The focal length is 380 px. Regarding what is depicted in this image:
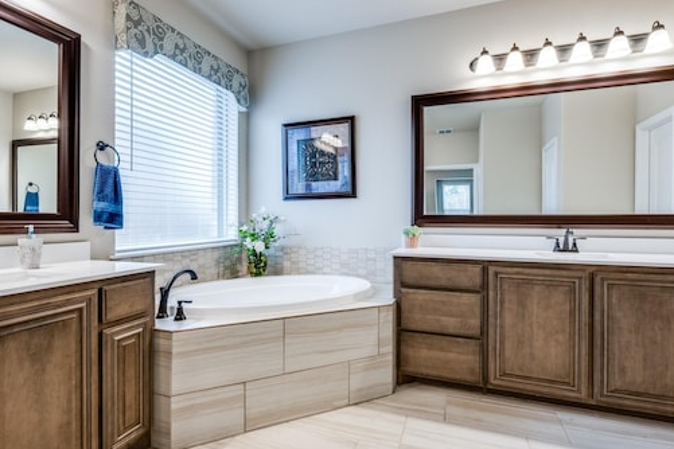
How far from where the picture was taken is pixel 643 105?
2362 millimetres

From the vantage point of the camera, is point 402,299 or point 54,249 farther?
point 402,299

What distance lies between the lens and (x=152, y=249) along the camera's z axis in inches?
98.1

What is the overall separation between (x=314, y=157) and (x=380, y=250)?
0.96 metres

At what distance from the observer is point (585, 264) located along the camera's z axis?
6.84ft

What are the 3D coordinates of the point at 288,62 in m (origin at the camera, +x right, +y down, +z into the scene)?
(-0.42, -1.41, 3.31)

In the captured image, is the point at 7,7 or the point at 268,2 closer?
the point at 7,7

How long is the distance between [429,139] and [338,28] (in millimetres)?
1181

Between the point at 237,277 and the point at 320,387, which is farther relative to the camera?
the point at 237,277

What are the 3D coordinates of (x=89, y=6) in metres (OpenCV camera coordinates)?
(-1.33, -1.18, 2.08)

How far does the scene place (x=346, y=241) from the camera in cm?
317

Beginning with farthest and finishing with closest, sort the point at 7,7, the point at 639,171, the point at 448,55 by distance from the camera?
1. the point at 448,55
2. the point at 639,171
3. the point at 7,7

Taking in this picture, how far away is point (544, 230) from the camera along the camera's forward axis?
2589mm

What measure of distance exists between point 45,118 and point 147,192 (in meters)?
0.75

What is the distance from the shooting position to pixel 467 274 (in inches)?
91.9

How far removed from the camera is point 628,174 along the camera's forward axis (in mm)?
2372

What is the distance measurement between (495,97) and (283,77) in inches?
69.6

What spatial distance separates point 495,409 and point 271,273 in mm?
1990

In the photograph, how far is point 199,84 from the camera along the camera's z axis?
2.98 meters

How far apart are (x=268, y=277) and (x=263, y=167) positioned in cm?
102

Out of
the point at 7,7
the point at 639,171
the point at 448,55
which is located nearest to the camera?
the point at 7,7

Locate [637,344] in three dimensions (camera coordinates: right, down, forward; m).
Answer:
(1.59, 0.64, 2.00)

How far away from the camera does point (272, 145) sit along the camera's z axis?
3400 mm
